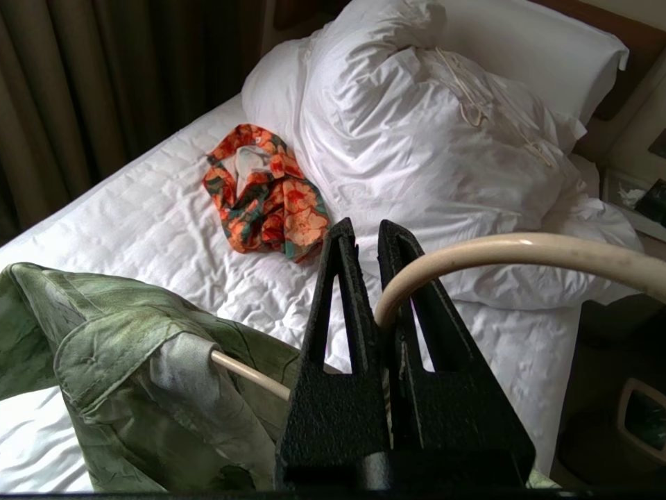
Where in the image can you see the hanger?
(555, 261)

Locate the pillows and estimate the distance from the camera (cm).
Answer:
(528, 51), 121.9 cm

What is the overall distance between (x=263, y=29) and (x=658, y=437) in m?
1.727

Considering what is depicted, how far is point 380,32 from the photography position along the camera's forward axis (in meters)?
1.006

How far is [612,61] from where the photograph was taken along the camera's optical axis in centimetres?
117.2

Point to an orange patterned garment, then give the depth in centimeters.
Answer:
(265,191), 102.5 centimeters

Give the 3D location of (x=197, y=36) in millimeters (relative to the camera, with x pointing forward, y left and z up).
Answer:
(1909, 582, 916)

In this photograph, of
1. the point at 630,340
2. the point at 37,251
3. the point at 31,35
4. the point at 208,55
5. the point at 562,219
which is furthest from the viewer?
the point at 208,55

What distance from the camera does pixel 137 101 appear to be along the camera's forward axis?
5.990 feet

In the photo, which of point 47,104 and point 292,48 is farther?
point 47,104

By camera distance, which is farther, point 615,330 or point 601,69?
point 615,330

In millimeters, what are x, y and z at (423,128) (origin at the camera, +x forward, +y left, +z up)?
(947, -192, 258)

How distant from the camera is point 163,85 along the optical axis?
6.319ft

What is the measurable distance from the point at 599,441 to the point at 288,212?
116.3cm

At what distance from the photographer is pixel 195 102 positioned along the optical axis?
2.055 m

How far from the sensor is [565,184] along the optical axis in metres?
1.157

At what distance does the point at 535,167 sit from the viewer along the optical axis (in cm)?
103.5

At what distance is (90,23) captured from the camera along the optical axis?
1.491 m

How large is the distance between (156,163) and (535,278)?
0.990m

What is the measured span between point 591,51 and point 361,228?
79.5cm
